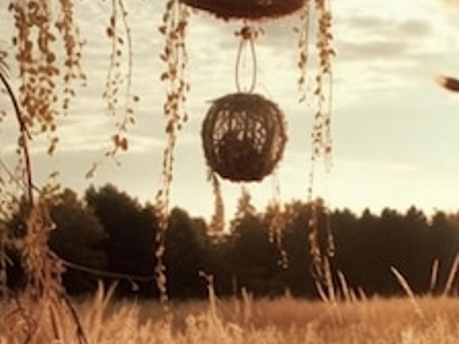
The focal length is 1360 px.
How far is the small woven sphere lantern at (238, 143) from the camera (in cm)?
421.1
